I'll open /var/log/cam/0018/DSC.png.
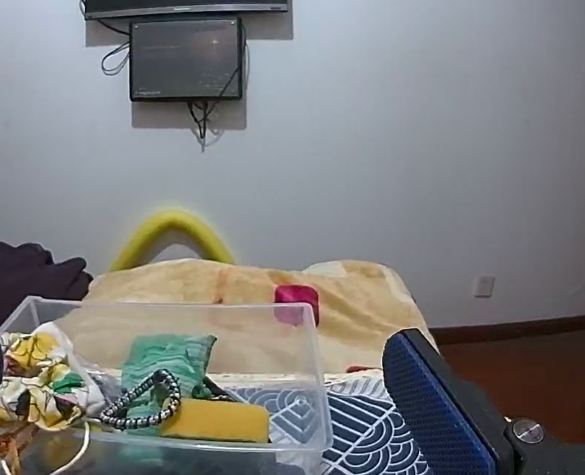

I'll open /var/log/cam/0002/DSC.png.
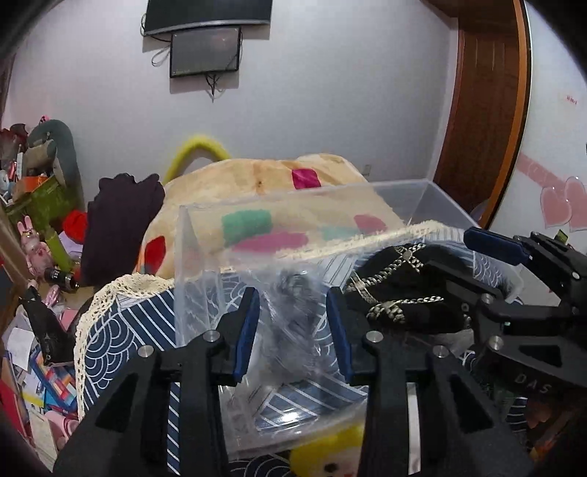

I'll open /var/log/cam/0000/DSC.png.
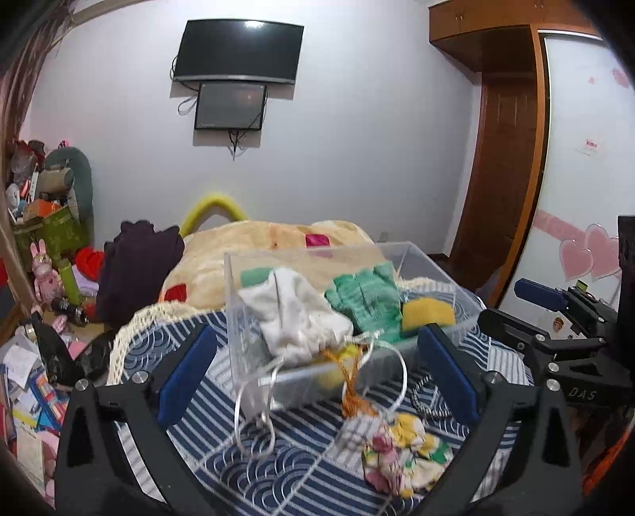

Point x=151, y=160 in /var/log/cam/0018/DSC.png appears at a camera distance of 1.58 m.
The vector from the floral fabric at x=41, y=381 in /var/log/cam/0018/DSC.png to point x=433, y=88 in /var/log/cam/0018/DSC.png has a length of 1.64 m.
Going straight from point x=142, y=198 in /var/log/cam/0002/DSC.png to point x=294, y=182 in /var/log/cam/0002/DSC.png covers 0.47 m.
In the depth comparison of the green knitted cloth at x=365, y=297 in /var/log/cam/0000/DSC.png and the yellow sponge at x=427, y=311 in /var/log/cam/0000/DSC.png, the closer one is the yellow sponge.
